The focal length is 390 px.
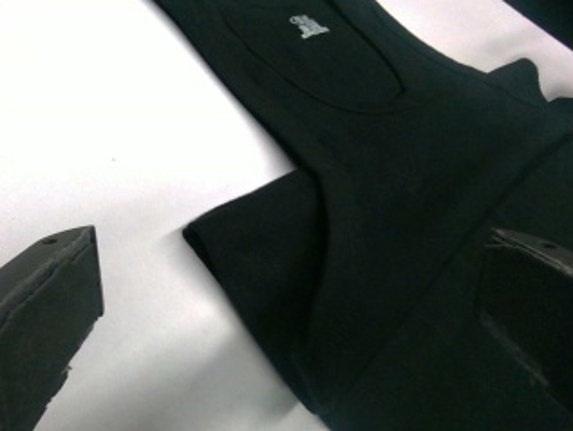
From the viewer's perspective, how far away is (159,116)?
0.615 feet

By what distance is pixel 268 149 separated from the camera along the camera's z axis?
0.672ft

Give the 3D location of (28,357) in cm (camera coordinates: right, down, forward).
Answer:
(-4.2, 2.3, 6.0)

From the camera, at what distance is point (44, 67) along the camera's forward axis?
0.176m

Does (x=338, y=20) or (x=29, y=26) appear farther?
(x=338, y=20)

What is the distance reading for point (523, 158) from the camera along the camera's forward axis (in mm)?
289

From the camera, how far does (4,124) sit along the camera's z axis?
151mm

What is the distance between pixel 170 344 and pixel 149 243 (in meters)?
0.040

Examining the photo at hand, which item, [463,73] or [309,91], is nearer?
[309,91]

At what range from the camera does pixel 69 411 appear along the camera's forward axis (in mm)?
109

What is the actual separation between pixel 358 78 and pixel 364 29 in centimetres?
7.4

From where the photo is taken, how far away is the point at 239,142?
0.200 meters

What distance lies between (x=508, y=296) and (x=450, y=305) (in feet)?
0.367

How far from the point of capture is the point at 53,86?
172 millimetres

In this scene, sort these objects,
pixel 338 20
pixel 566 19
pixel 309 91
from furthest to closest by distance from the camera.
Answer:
pixel 566 19 → pixel 338 20 → pixel 309 91

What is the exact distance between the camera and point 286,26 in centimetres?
28.1

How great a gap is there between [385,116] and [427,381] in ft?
0.534

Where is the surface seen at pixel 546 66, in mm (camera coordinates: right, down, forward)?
(286, -165, 457)

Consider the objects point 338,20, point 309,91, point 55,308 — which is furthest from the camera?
point 338,20

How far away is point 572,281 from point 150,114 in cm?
17.3

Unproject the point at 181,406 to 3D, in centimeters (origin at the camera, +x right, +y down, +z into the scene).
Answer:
(-3.4, 6.1, 12.2)

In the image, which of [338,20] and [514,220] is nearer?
[514,220]

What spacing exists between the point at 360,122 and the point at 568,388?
191mm
